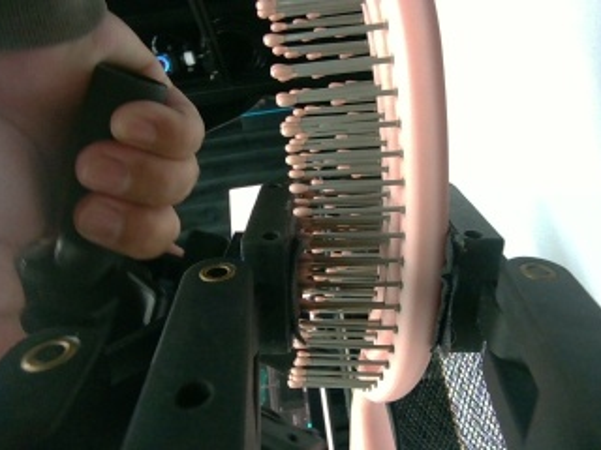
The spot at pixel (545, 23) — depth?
About 18.5 cm
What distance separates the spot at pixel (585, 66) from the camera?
About 16.3 cm
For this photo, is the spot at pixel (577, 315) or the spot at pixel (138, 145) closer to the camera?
The spot at pixel (577, 315)
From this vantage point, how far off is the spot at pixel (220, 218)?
About 249.5 cm
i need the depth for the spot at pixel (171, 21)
About 134.3 cm
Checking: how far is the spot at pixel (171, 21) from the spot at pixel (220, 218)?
About 131.0 cm
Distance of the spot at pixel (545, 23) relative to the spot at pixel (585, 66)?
About 3.7 cm
